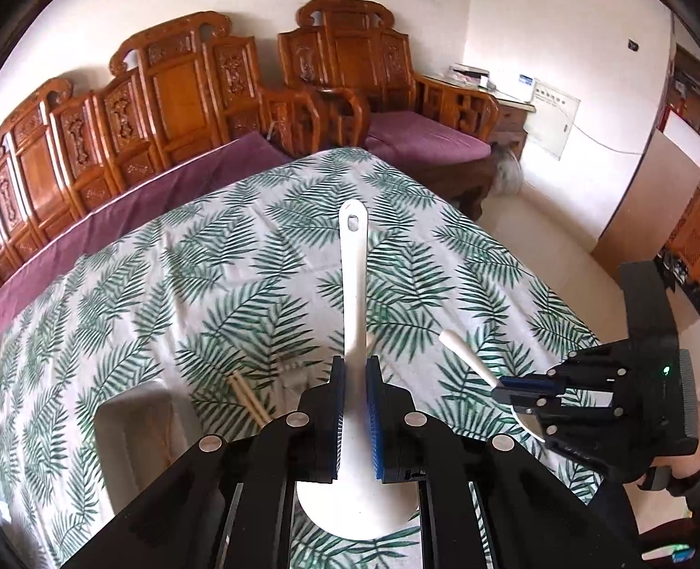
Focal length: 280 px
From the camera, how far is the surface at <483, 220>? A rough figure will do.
134 centimetres.
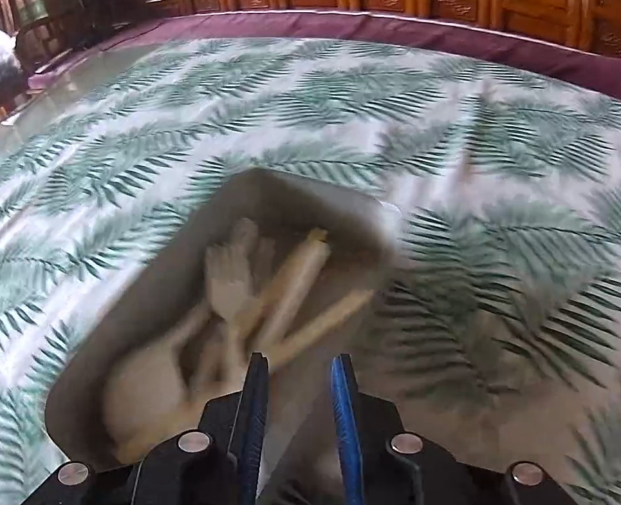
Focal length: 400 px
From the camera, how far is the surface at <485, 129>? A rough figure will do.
36 centimetres.
